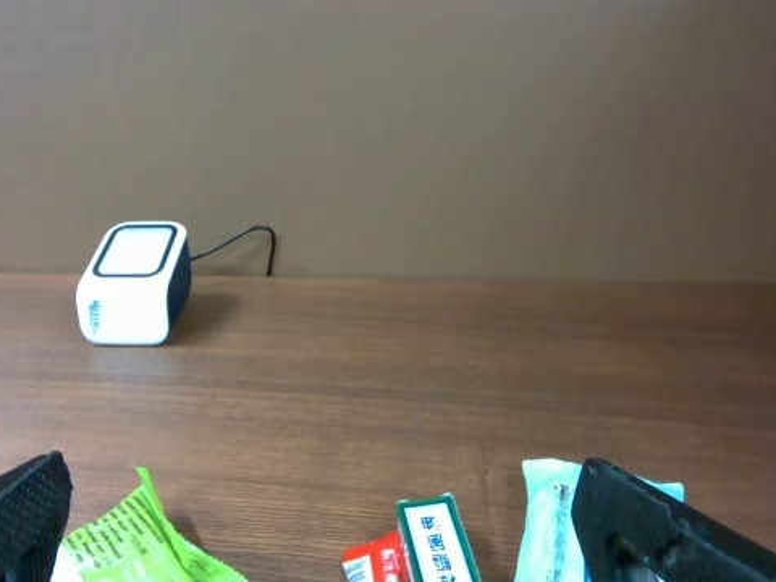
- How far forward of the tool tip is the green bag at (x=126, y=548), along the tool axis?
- 0.114 meters
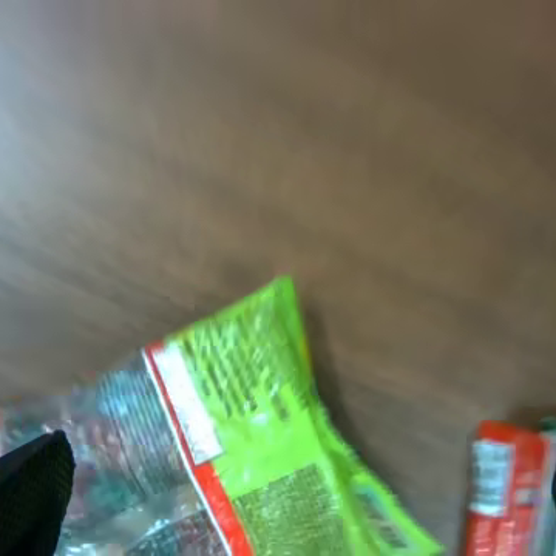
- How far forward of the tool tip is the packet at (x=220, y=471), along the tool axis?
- 0.082 meters
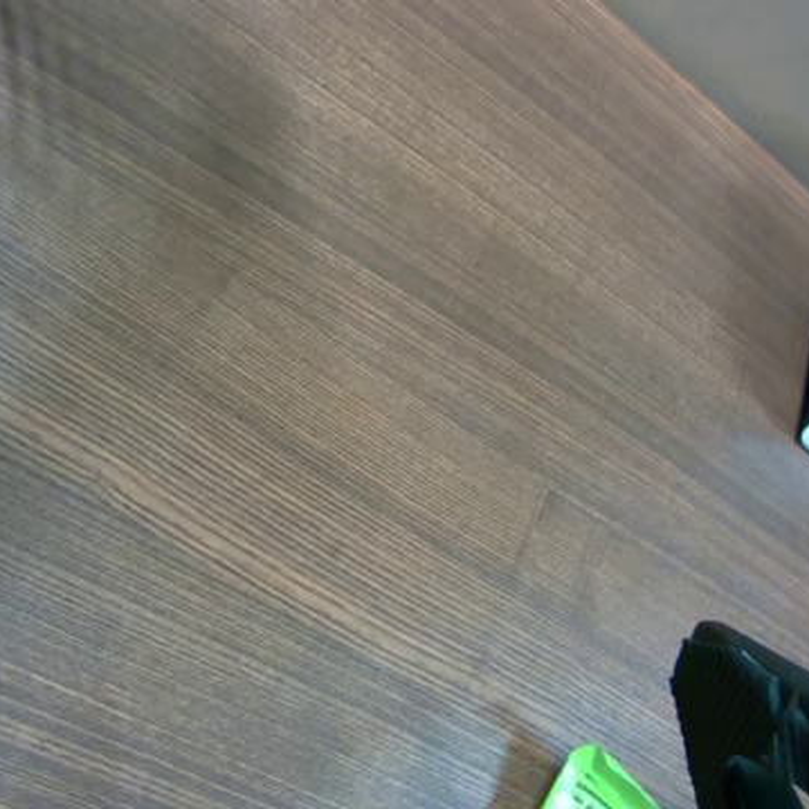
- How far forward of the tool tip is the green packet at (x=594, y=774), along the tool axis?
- 0.117 meters
